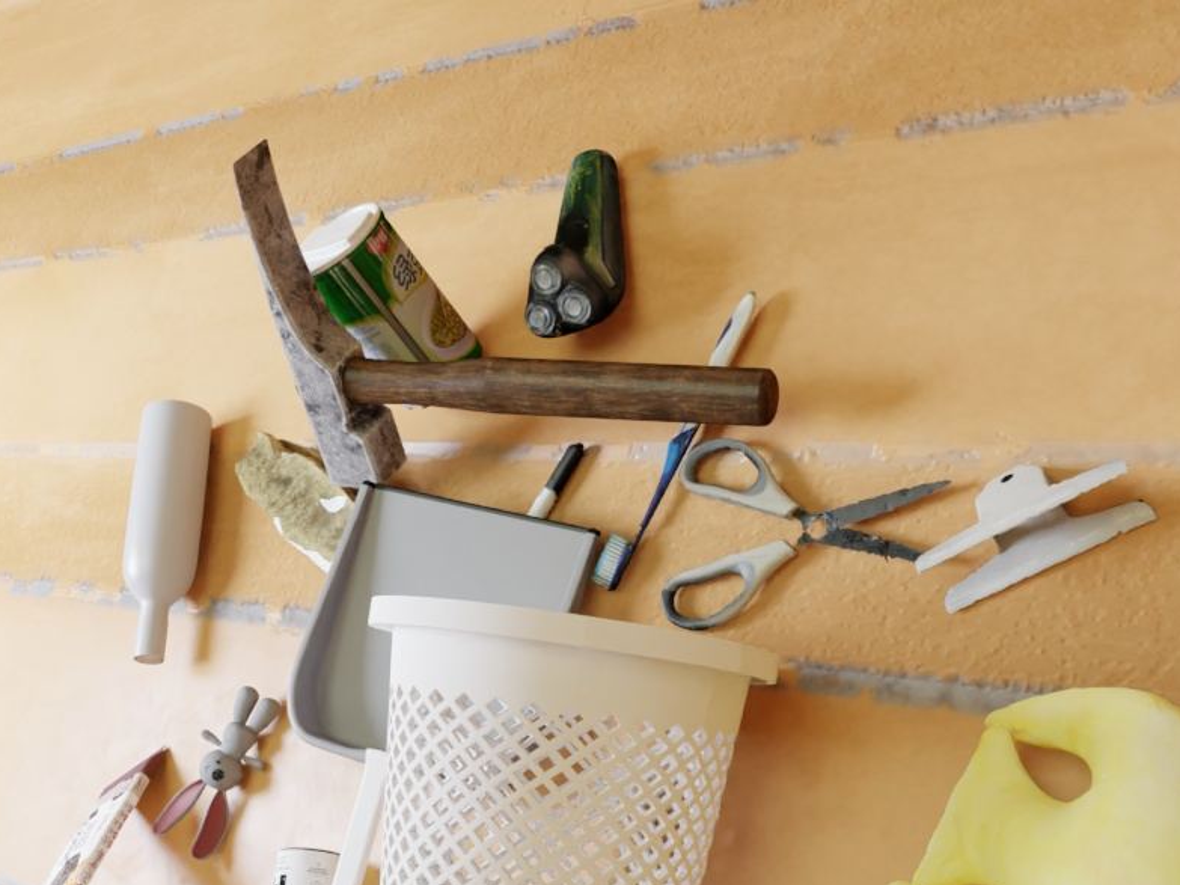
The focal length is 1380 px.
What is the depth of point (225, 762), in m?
0.885
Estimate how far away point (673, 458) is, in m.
0.771
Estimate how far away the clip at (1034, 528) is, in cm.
63.7
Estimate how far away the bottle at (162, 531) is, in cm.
100.6
